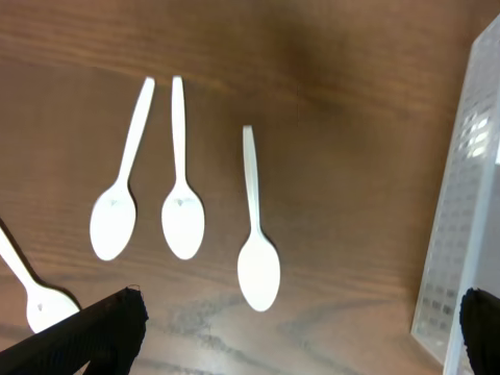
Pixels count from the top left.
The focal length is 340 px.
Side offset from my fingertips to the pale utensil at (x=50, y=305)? 213 mm left
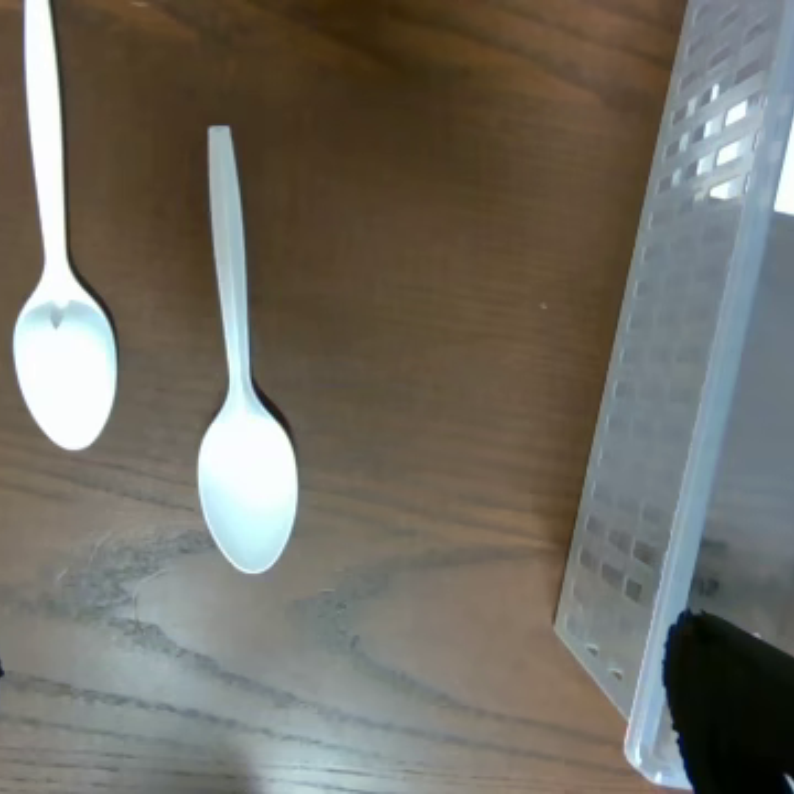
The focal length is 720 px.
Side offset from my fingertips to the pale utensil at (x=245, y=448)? 30 mm left
